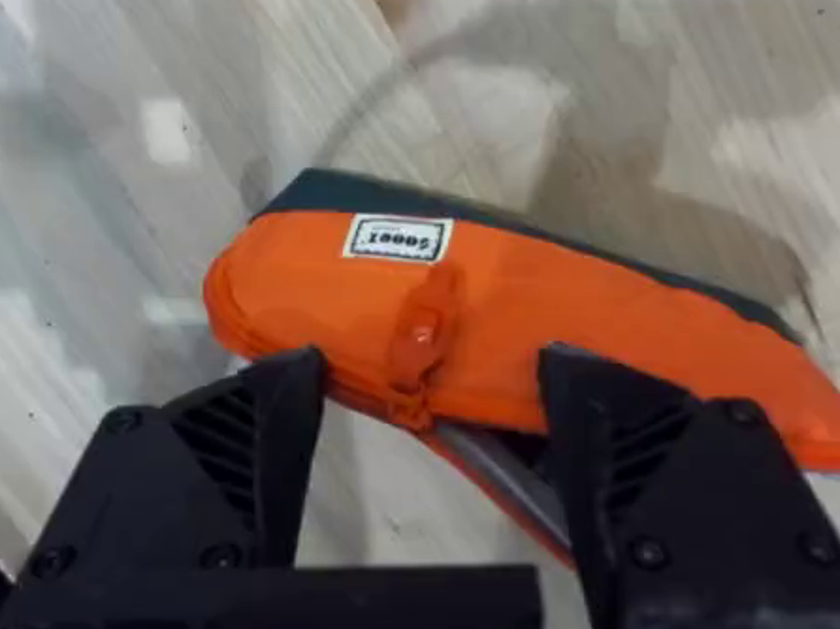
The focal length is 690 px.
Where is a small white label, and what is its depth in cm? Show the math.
Pixel: (390, 238)
Endpoints: (350, 235), (449, 241)
Apparent size = √((449 - 350)² + (241 - 235)²) = 99 px
Real size ≈ 3.5 cm
Depth = focal length × real size / apparent size = 690 × 3.5 / 99 = 24.4 cm
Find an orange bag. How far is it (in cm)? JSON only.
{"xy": [373, 270], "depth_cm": 23.9}
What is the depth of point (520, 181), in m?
0.271
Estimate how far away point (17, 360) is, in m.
0.347
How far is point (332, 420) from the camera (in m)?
0.326
